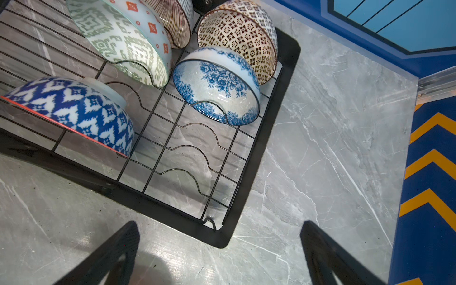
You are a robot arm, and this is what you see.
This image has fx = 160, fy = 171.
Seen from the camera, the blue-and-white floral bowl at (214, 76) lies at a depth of 24 cm.
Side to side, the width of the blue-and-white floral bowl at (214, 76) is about 11 cm.
